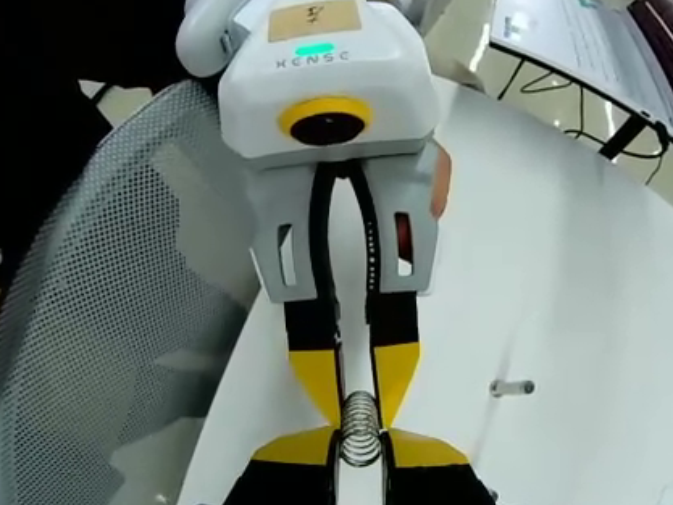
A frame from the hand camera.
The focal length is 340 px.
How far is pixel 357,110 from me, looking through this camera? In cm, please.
8.9cm

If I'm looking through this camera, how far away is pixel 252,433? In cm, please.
25.8cm

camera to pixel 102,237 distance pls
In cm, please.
19.5cm

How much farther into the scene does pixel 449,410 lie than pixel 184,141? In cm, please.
4.3cm

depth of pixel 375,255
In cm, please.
14.7cm

